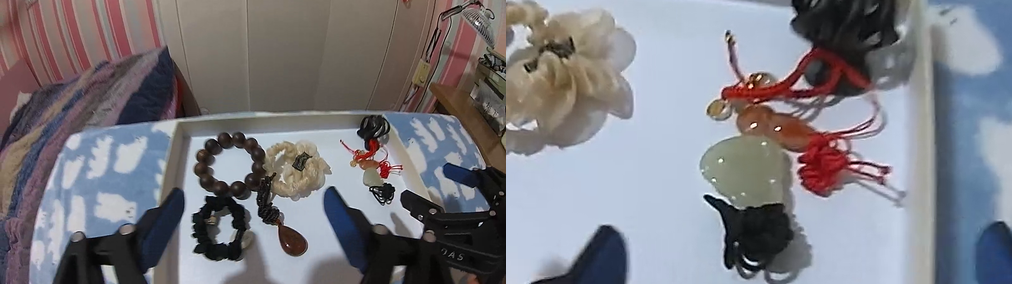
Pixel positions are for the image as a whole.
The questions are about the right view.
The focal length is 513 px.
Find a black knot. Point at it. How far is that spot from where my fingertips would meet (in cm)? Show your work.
Where the fingertips would meet: at (803, 226), depth ≈ 12.9 cm
Black knot: at (760, 233), depth ≈ 17.6 cm
Forward = object depth - fingertip depth = 17.6 - 12.9 = 4.7 cm
Right of the fingertips ≈ -1.5 cm
Down from the fingertips ≈ 1.5 cm
Straight-line distance = √(forward² + right² + down²) = √(4.7² + (-1.5)² + 1.5²) = 5.2 cm
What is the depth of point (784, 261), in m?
0.187
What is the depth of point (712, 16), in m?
0.254
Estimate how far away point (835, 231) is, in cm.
19.5
